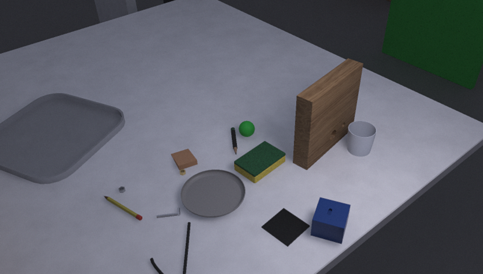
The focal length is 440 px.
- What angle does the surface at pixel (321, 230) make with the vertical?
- 0°
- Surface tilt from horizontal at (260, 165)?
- 0°
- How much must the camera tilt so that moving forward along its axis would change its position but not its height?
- 38°
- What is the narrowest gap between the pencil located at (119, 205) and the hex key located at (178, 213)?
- 2.8cm
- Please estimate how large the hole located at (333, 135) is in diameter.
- 2.7cm
